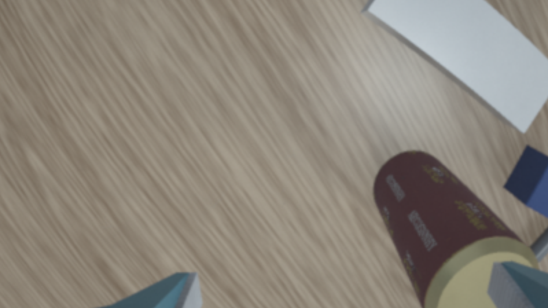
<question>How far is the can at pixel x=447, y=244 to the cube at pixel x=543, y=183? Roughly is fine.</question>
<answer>132 millimetres</answer>
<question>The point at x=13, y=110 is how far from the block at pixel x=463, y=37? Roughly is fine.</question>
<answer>309 millimetres</answer>
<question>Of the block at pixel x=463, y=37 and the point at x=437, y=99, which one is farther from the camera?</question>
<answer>The point at x=437, y=99</answer>
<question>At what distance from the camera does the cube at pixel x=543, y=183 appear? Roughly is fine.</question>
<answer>233 millimetres</answer>
